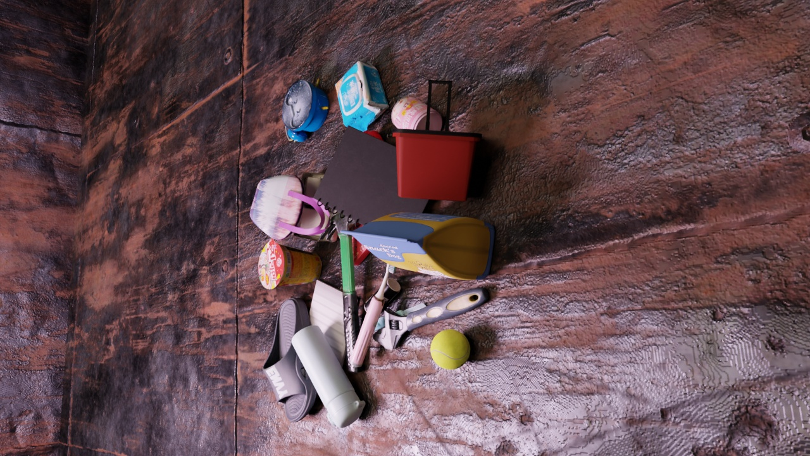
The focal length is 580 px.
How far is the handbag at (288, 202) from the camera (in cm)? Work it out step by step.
Edges: (249, 213), (329, 213)
True size parallel to the image plane ≈ 16.5 cm
Size in pixels = 329 - 249 = 80 px
Depth = focal length * true size / size in pixels = 580 * 16.5 / 80 = 119.6 cm
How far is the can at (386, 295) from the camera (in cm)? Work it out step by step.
Edges: (395, 279), (365, 311)
True size parallel to the image plane ≈ 8.4 cm
Size in pixels = sqrt((395 - 365)^2 + (311 - 279)^2) = 44 px
Depth = focal length * true size / size in pixels = 580 * 8.4 / 44 = 110.7 cm
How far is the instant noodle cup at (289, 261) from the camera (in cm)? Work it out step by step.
Edges: (257, 264), (321, 264)
True size parallel to the image plane ≈ 14.0 cm
Size in pixels = 321 - 257 = 64 px
Depth = focal length * true size / size in pixels = 580 * 14.0 / 64 = 126.9 cm
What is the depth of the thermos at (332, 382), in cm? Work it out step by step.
Edges: (298, 330), (352, 422)
True size parallel to the image plane ≈ 21.2 cm
Size in pixels = sqrt((352 - 298)^2 + (422 - 330)^2) = 107 px
Depth = focal length * true size / size in pixels = 580 * 21.2 / 107 = 114.9 cm
